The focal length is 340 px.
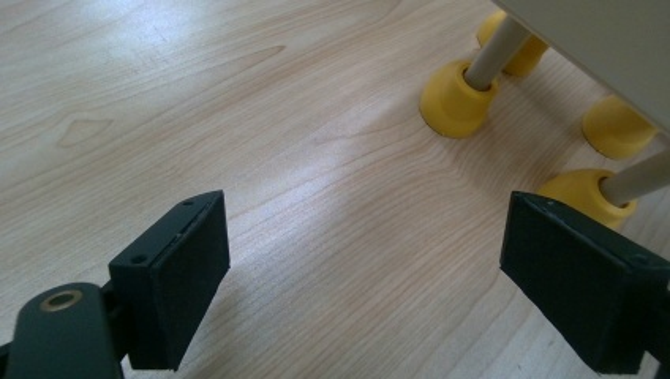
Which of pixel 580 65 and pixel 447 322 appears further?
pixel 447 322

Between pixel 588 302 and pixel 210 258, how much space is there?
0.085 meters

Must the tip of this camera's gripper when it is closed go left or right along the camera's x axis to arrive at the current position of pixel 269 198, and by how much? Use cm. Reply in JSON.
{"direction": "left", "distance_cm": 3.7}

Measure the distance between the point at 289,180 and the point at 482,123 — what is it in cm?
11.4

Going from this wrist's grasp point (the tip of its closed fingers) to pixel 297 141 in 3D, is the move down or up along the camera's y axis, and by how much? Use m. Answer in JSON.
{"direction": "up", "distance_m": 0.030}

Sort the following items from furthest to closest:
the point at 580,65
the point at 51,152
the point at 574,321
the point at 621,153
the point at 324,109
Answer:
1. the point at 621,153
2. the point at 324,109
3. the point at 51,152
4. the point at 580,65
5. the point at 574,321

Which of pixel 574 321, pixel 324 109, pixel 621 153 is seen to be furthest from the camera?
pixel 621 153

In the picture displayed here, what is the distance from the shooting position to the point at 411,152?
171 millimetres

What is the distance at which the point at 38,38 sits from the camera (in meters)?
0.154

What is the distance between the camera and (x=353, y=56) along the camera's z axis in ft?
0.631

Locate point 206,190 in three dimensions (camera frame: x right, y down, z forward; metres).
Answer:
(-0.052, 0.000, 0.140)

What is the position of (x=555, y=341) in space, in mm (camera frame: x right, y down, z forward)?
(93, 64, 143)

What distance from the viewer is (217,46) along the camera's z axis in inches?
6.85

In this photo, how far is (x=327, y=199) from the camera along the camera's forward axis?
0.490 ft

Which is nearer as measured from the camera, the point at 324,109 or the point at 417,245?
the point at 417,245

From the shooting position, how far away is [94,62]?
0.154 meters

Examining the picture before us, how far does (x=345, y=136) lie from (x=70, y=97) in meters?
0.120

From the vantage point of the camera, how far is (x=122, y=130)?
14.3 centimetres

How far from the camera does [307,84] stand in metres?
0.176

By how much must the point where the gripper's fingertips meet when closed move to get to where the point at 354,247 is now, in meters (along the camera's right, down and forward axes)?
(-0.001, 0.016, 0.029)

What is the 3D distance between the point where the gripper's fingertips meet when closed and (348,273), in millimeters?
36

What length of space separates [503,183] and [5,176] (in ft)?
0.699

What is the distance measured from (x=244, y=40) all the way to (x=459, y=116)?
117 mm

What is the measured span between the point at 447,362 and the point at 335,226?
6.8 cm

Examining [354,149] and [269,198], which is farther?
[354,149]

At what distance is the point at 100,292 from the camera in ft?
0.210

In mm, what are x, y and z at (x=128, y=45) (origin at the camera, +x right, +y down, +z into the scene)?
(-99, -69, 163)
